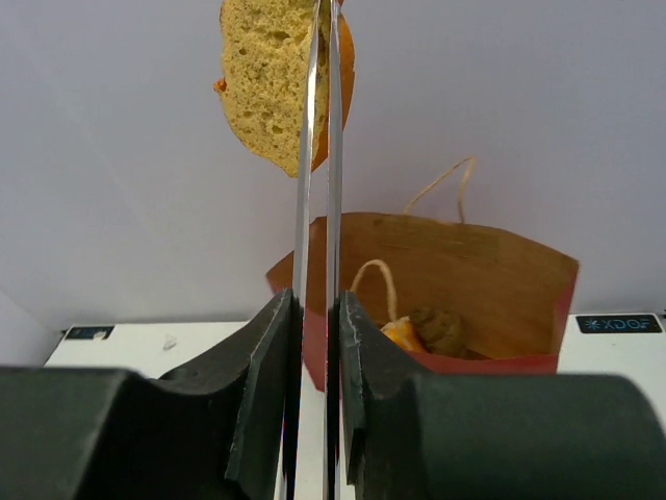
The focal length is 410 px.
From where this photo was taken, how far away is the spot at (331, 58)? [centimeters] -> 17.1
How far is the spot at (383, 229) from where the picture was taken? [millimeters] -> 525
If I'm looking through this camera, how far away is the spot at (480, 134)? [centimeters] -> 46.7
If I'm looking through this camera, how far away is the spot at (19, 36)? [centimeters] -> 46.1
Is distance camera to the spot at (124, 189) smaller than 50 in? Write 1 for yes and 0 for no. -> 1
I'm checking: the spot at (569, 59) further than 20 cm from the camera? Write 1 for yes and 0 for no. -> 1
